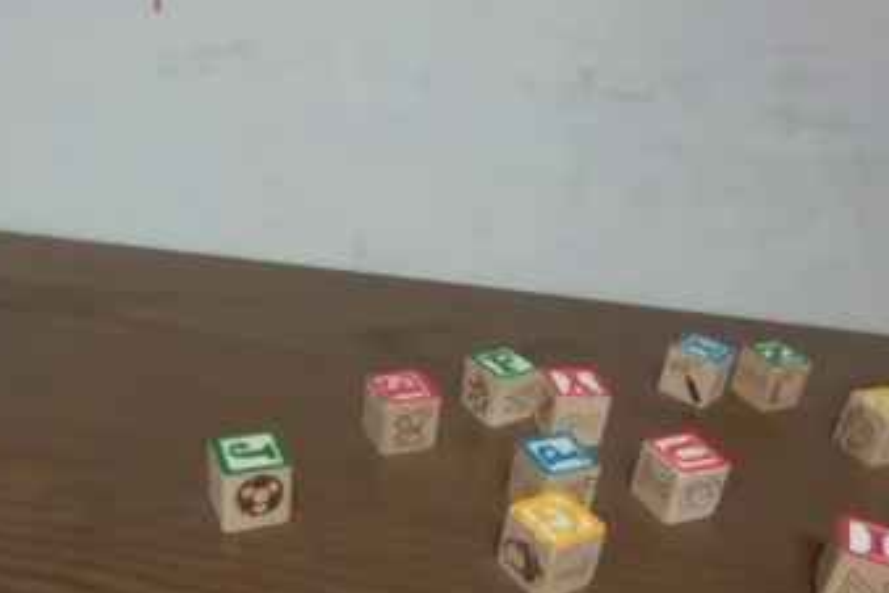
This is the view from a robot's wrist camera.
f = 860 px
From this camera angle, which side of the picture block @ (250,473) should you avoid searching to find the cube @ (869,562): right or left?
left
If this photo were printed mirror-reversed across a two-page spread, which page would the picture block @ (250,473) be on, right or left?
right
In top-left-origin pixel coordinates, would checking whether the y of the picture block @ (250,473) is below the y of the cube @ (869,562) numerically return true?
yes
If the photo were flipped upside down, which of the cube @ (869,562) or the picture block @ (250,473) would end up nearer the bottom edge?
the picture block
